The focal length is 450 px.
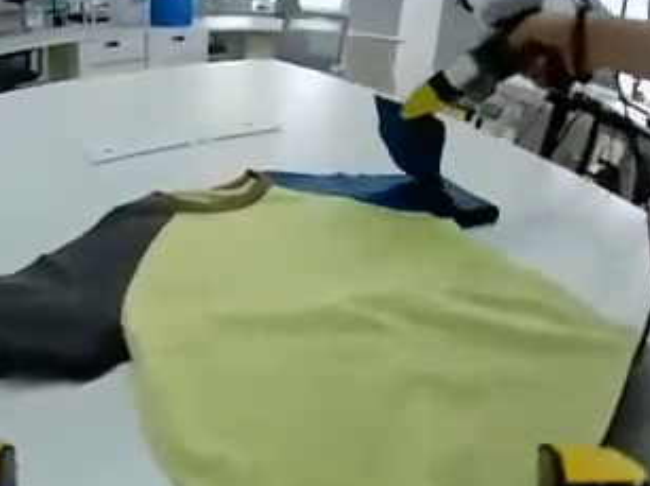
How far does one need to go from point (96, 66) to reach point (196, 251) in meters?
2.28

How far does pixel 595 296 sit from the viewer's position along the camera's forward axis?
39.8 cm

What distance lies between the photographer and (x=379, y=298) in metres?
0.34

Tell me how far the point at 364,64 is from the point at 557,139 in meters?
3.11

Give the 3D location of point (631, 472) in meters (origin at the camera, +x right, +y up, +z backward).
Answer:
(0.077, -0.053, -0.079)

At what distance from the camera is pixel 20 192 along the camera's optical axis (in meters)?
0.42

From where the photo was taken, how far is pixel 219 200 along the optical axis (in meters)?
0.43

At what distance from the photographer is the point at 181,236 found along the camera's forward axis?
14.74 inches

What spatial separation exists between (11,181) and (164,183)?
0.20 m

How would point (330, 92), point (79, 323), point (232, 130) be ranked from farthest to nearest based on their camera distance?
point (330, 92) → point (232, 130) → point (79, 323)

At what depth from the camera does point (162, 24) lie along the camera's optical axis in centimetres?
244.7

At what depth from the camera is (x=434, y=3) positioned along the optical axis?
4.20 meters

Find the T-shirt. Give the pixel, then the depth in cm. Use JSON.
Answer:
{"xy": [360, 380], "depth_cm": 26.4}

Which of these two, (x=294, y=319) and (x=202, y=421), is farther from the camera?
(x=294, y=319)

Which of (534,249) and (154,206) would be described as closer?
(154,206)

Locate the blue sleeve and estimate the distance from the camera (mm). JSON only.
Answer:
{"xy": [413, 147], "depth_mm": 457}

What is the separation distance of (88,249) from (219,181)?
0.626 ft

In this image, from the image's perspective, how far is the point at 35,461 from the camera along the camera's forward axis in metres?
0.17

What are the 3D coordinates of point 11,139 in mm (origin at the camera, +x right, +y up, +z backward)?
(-485, 172, -566)
